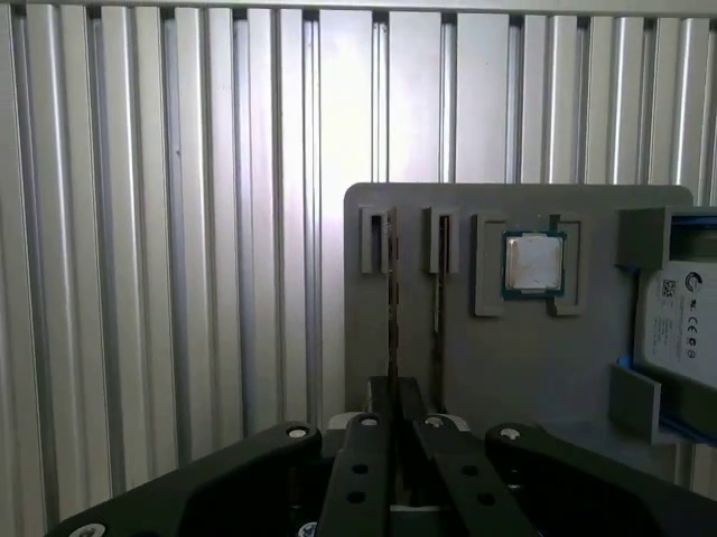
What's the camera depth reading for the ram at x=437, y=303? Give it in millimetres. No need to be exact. 246 mm.
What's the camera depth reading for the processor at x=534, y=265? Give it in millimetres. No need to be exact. 242 mm.
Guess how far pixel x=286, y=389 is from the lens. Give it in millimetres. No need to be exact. 264 mm.
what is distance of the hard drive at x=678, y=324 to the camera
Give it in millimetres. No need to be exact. 223 mm.
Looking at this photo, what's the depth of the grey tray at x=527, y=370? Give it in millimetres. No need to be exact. 260 mm.
